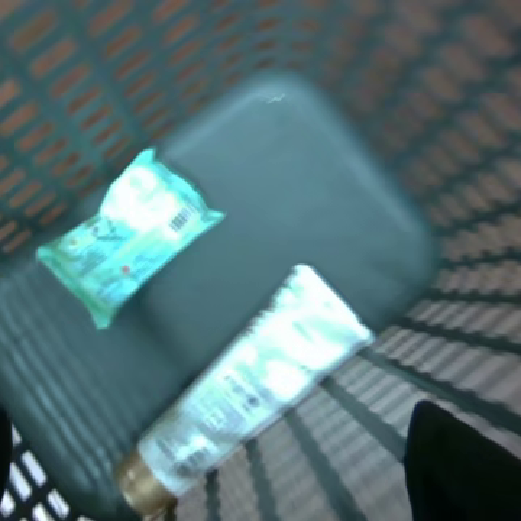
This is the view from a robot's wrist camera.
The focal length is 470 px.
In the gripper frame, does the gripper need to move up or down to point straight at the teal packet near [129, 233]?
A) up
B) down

B

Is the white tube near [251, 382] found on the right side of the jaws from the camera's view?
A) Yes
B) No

A

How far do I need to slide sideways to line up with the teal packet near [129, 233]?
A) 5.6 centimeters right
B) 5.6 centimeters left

B

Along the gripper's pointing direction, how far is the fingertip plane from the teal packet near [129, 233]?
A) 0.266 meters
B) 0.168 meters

A

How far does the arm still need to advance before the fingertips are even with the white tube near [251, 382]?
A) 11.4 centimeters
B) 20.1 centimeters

B

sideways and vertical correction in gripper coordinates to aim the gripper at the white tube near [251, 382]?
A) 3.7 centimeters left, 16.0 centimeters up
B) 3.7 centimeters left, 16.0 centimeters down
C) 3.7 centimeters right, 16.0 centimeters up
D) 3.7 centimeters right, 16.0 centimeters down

D

